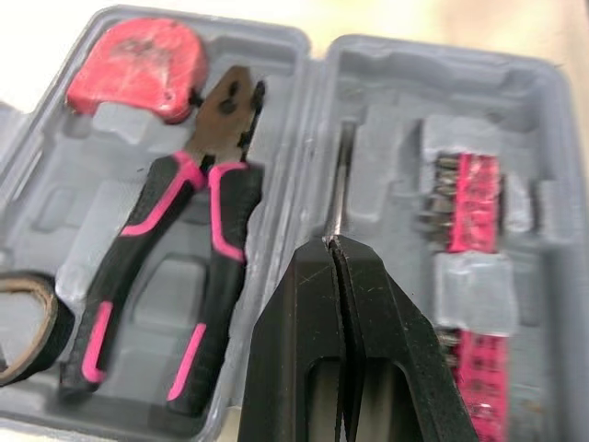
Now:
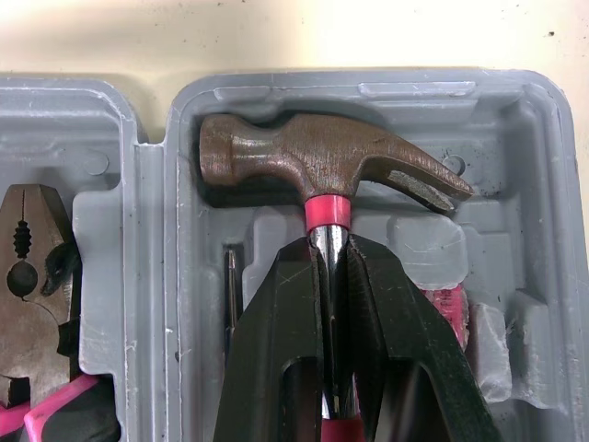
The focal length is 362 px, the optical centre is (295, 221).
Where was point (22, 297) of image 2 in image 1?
[225, 115]
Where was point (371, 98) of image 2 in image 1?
[443, 57]
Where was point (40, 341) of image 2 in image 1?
[228, 137]
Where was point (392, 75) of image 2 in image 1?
[457, 47]
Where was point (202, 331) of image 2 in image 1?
[326, 152]
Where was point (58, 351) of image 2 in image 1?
[237, 145]
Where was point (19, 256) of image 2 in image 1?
[229, 96]
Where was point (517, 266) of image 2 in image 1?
[535, 163]
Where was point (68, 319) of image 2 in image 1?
[247, 130]
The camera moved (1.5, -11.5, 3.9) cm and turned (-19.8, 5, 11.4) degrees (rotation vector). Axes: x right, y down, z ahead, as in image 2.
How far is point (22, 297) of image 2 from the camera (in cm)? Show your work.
Match in image 1: (225, 115)
Lens distortion: small
With the camera's turn undone = (225, 115) rotated by (19.8, -5, -11.4) degrees = (137, -23)
Shift in y = -23 - 297 = -320 px
Pixels from centre = -23 - 221 = -244 px
Depth = (focal length × move down - pixels from centre × move ahead) / shift = (362 × (-11.5) - (-244) × 3.9) / (-320) = (-4163 - (-951.6)) / (-320) = -3211.4 / (-320) = 10.0 cm
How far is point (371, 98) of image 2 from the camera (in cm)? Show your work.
Match in image 1: (443, 57)
Lens distortion: small
With the camera's turn undone = (443, 57) rotated by (19.8, -5, -11.4) degrees = (385, -154)
Shift in y = -154 - 98 = -252 px
Pixels from centre = -154 - 221 = -375 px
Depth = (focal length × move down - pixels from centre × move ahead) / shift = (362 × (-11.5) - (-375) × 3.9) / (-252) = (-4163 - (-1462.5)) / (-252) = -2700.5 / (-252) = 10.7 cm
